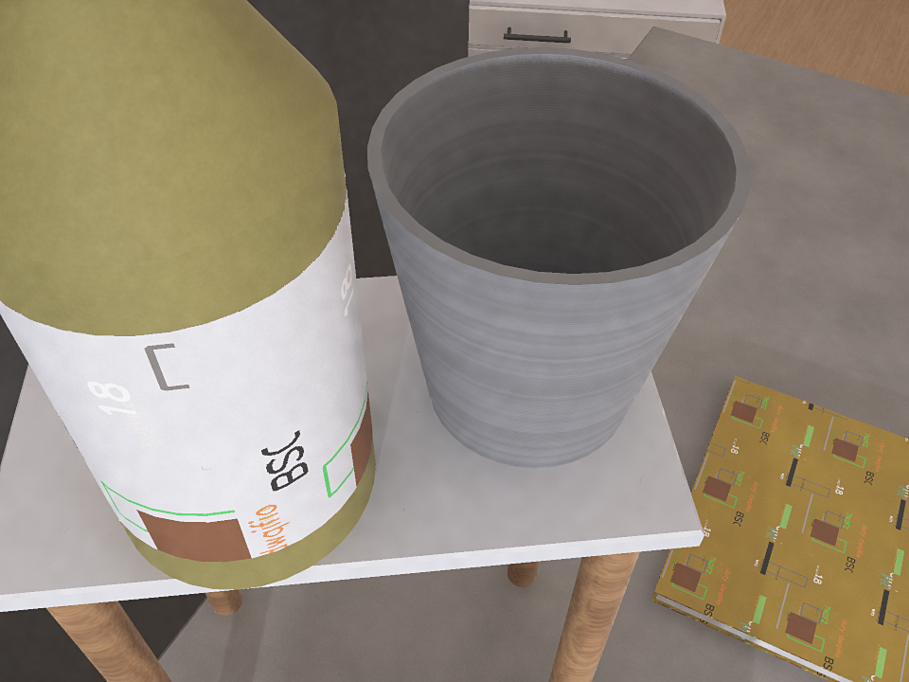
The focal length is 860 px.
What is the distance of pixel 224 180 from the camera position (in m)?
0.13

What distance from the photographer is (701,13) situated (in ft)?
5.48

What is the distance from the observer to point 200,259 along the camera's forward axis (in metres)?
0.13

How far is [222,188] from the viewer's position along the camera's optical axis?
0.425 ft

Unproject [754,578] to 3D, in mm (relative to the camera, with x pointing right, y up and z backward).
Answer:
(148, -117, -427)

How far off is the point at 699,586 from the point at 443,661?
0.13 m

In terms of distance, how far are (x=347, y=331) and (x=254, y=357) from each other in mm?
28

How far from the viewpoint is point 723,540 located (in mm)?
440

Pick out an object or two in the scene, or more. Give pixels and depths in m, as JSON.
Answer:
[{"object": "cup", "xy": [550, 205], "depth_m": 0.242}]

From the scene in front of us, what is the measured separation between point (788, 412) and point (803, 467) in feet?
0.12

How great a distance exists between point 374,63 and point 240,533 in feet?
2.10

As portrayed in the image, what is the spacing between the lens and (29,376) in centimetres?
25.2

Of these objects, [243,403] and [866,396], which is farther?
[866,396]

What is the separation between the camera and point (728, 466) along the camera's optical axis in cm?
46.9

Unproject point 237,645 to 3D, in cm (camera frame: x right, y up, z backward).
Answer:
(-10.4, -14.5, -41.2)

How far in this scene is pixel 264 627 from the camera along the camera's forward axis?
16.45 inches

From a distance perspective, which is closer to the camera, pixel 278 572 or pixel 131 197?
pixel 131 197

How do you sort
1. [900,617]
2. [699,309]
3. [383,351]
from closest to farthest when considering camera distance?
[383,351], [900,617], [699,309]
